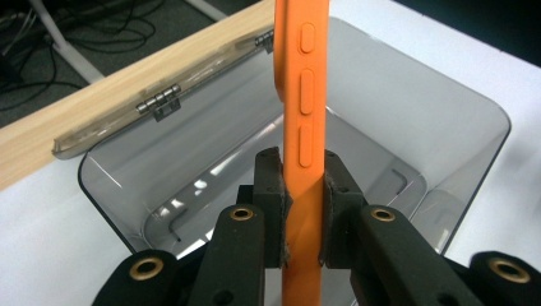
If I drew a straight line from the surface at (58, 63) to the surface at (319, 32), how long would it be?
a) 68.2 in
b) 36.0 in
a)
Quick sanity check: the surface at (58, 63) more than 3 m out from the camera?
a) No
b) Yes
a)
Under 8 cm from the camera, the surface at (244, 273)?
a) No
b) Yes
b)
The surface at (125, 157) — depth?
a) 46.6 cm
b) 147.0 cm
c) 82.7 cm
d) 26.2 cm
d)
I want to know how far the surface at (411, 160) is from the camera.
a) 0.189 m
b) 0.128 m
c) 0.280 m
c)
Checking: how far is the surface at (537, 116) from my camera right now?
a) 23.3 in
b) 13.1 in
b)
